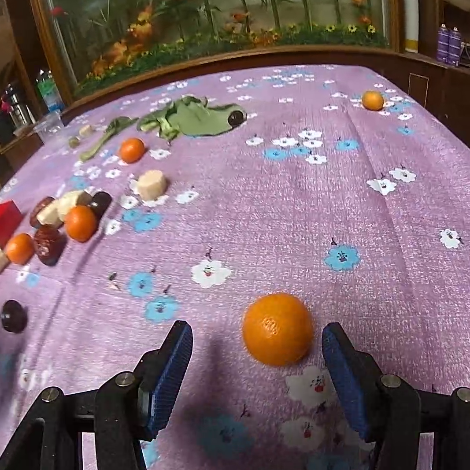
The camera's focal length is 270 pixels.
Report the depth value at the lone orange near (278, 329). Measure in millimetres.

approx. 113 millimetres

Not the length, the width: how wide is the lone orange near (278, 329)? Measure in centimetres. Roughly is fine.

approx. 3 centimetres

